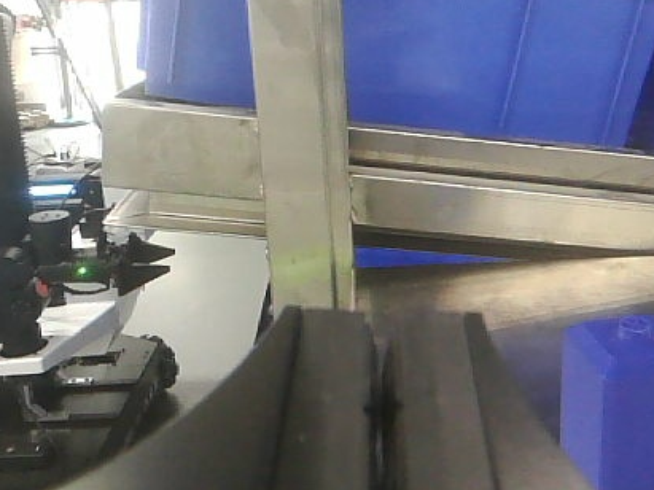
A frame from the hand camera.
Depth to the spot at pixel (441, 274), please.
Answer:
574 mm
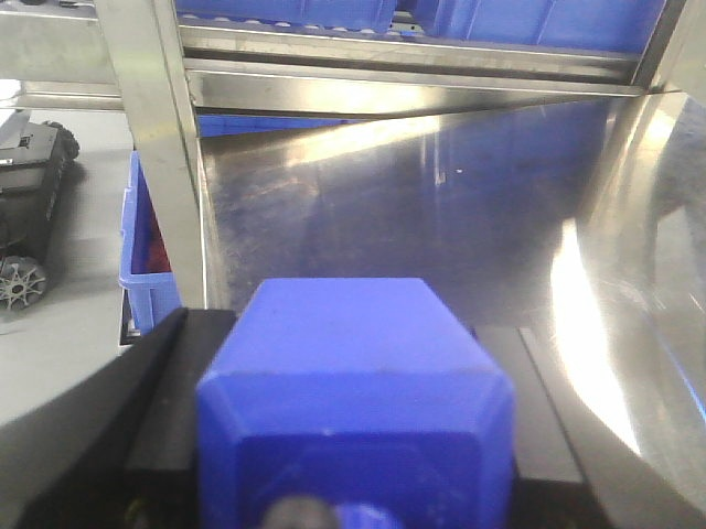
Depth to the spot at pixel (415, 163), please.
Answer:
559 mm
